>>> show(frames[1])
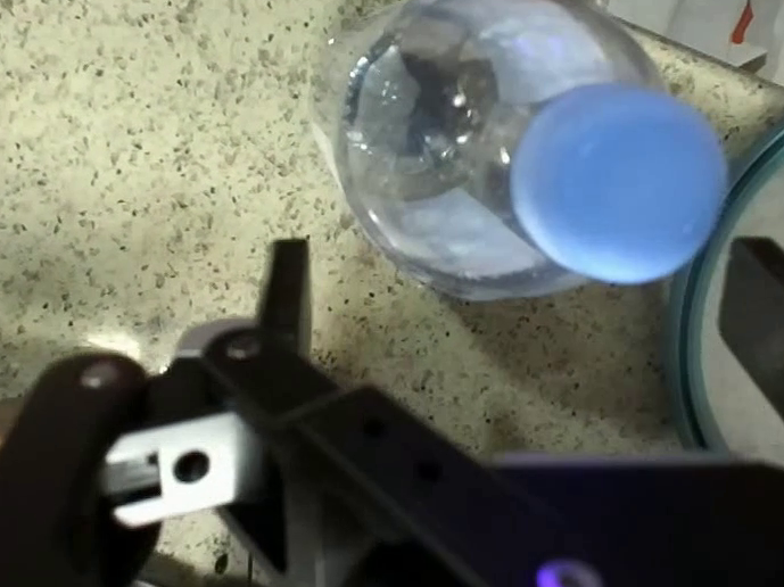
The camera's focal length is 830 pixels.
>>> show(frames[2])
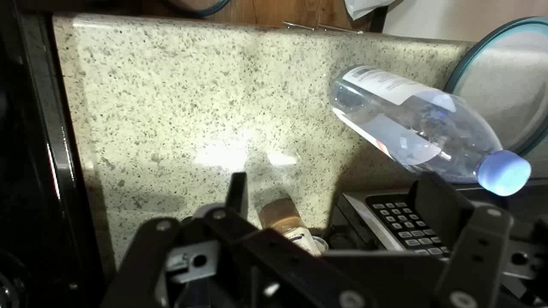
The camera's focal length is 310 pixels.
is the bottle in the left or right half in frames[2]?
right

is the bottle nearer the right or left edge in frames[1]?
right

